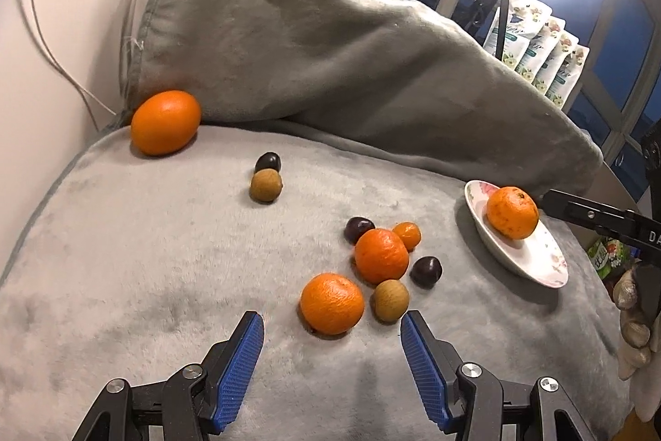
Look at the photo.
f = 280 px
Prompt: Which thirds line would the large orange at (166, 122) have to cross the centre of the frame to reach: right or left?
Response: Right

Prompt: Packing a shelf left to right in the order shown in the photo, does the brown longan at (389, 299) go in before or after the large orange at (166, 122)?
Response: After

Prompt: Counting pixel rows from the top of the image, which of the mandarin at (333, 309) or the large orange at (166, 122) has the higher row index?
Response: The mandarin

